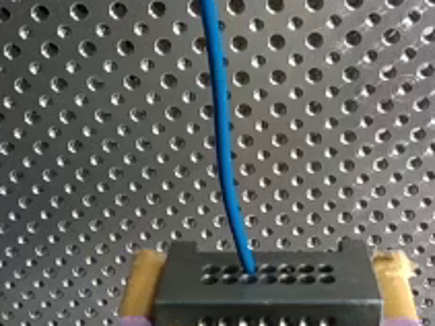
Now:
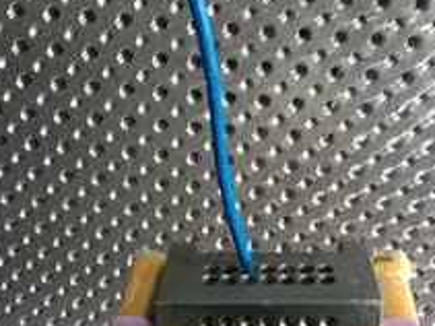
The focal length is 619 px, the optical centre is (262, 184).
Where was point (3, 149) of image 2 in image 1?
out of view
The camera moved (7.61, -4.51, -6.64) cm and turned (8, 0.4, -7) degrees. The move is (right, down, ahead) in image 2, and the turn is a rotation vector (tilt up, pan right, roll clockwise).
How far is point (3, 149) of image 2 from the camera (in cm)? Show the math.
Same point in image 1: out of view, so can't triangulate
Estimated depth ≈ 38.2 cm
